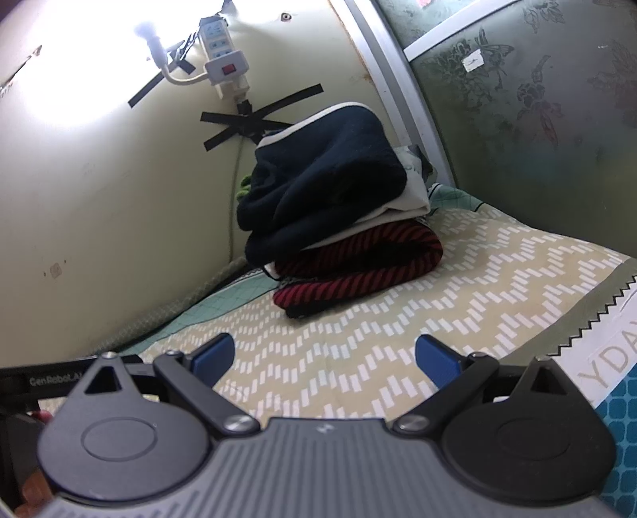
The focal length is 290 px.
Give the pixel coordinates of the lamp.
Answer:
(147, 36)

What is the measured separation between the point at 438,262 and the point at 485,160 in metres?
0.220

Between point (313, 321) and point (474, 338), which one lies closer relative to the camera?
point (474, 338)

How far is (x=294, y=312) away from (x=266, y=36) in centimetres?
50.0

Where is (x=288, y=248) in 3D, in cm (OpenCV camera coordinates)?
(-3.7, -1.3, 28.1)

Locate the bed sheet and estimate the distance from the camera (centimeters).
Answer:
(358,351), 19.6 centimeters

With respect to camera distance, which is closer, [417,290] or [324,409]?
[324,409]

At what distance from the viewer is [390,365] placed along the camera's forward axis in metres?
0.170

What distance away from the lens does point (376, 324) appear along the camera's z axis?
0.216 meters

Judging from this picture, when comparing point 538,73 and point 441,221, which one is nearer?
point 538,73

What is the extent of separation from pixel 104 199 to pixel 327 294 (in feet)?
1.526

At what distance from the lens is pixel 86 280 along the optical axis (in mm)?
444

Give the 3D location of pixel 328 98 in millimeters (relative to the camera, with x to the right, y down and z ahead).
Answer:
(3, -301, 482)

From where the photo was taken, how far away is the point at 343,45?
46.0 centimetres

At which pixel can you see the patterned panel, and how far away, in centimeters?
(537,119), 23.6 centimeters

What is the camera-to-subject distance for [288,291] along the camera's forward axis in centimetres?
27.3

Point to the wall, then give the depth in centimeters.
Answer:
[80,179], 39.8 centimeters

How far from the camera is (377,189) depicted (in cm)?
24.8

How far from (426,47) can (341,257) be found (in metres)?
0.338

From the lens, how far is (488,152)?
345 millimetres

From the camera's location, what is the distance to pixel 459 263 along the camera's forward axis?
0.790ft
